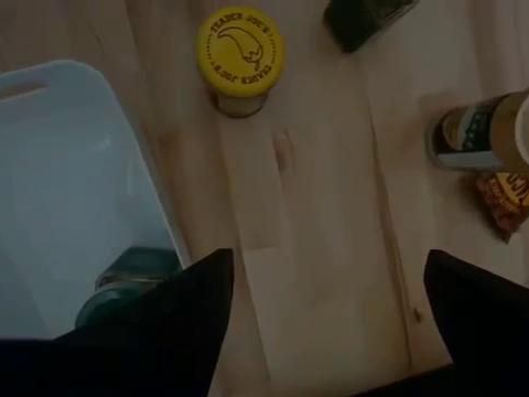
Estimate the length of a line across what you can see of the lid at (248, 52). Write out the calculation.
Physical size ≈ 4.5 cm
Endpoints: (197, 52), (282, 52)
Size in pixels = 282 - 197 = 85 px
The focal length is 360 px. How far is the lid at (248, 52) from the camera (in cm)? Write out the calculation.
Depth = focal length × physical size / size in pixels = 360 × 4.5 / 85 = 19.1 cm
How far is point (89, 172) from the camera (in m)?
0.284
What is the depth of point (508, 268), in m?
0.363
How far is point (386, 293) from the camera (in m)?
0.341
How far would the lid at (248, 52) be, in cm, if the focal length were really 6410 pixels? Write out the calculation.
Depth = focal length × physical size / size in pixels = 6410 × 4.5 / 85 = 339.4 cm
